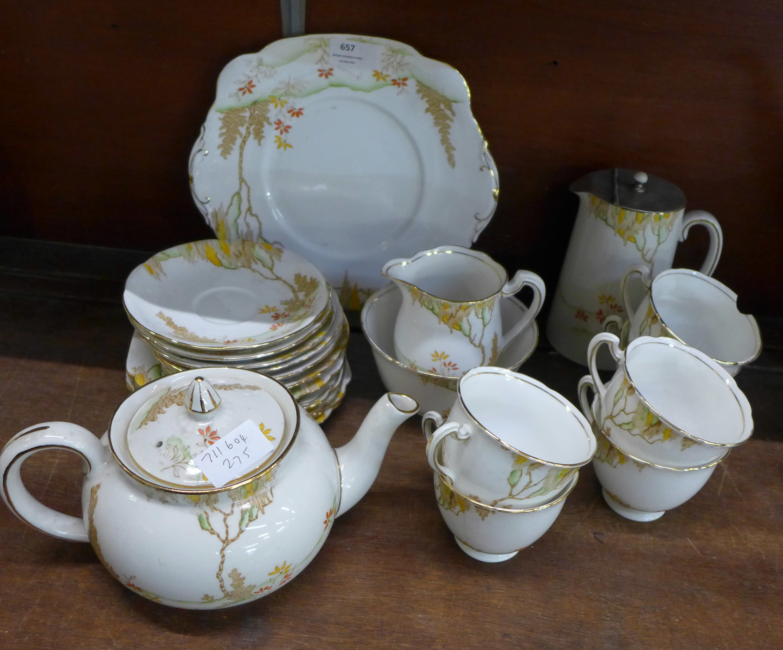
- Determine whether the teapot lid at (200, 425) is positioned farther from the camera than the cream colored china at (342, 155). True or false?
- false
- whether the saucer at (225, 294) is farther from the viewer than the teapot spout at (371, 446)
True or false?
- true
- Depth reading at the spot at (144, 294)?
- 27.3 inches
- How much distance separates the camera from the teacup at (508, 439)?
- 24.9 inches
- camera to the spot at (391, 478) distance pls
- 27.0 inches
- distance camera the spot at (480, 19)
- 27.3 inches
